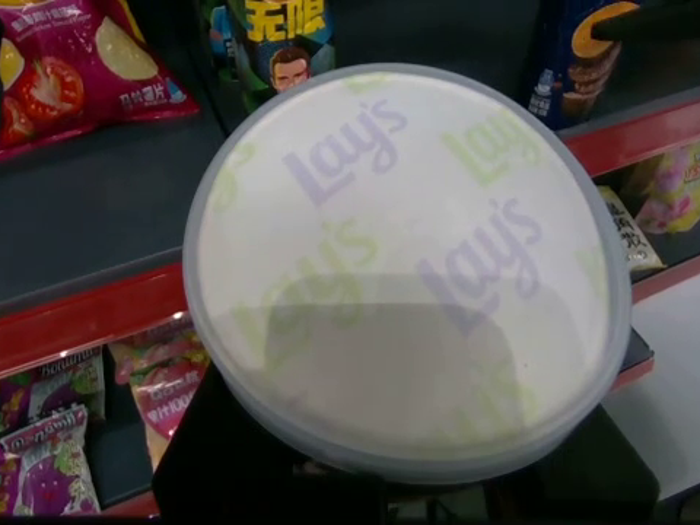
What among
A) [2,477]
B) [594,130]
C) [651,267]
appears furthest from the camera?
[651,267]

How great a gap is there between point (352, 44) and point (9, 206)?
0.339 m

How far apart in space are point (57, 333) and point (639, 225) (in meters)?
0.934

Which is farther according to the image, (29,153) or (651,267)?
(651,267)

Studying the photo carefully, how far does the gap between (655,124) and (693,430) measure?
1059 millimetres

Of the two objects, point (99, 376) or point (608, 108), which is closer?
point (608, 108)

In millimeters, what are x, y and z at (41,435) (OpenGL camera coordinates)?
(-408, -229, -615)

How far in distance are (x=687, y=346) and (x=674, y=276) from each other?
21.66 inches

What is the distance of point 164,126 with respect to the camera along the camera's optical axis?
40.9 centimetres

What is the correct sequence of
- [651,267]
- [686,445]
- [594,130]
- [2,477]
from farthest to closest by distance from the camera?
1. [686,445]
2. [651,267]
3. [2,477]
4. [594,130]

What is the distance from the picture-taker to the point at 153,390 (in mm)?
643

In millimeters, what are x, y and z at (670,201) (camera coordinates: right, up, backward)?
(549, 103, -834)

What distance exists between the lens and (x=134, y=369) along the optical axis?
674 mm

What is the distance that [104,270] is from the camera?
298 mm

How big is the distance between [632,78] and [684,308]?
1.135 m

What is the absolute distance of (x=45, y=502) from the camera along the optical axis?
22.97 inches

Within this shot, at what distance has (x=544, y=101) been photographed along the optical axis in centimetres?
39.8

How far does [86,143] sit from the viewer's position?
1.300ft

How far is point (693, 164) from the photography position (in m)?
0.796

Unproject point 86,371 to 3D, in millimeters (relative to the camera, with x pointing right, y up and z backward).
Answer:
(-392, -162, -696)

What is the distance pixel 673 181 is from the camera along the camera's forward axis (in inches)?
31.72

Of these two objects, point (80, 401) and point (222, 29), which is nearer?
point (222, 29)

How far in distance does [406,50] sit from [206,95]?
0.198m
